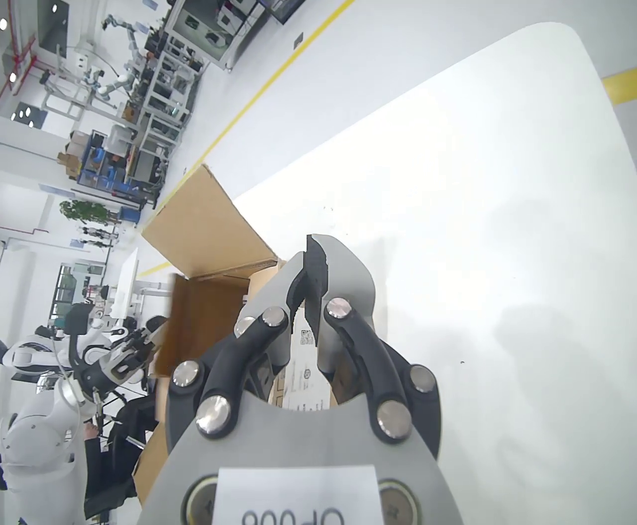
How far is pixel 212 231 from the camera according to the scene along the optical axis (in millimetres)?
289

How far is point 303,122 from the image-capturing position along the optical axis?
1.670 m

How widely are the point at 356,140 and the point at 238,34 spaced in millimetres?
3458

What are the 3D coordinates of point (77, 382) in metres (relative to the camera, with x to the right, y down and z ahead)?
(-0.357, 0.193, 0.346)

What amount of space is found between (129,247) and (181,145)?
2470 millimetres

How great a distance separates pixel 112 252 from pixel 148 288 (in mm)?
4551

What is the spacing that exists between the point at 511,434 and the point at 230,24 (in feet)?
12.803

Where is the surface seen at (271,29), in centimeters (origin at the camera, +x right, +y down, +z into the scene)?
(-39.8, -245.4, 241.9)

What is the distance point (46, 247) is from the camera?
4.772 metres

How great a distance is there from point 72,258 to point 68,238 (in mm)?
443

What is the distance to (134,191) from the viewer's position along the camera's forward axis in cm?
458.0

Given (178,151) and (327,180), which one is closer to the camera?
(327,180)

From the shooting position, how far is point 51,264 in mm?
4822

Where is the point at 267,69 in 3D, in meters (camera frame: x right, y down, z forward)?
(-0.409, -1.852, 2.278)

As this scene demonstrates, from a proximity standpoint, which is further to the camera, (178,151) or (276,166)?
(178,151)

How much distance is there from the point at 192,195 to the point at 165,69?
554.0 centimetres

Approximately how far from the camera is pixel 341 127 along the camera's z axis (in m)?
1.378

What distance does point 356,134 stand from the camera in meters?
0.429

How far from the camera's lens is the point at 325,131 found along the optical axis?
147.8 centimetres

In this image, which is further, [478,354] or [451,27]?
[451,27]

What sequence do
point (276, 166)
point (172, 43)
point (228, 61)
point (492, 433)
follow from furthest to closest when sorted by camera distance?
point (172, 43) → point (228, 61) → point (276, 166) → point (492, 433)

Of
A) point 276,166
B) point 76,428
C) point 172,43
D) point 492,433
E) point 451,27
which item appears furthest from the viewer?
point 172,43

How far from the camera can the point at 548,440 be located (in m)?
0.186
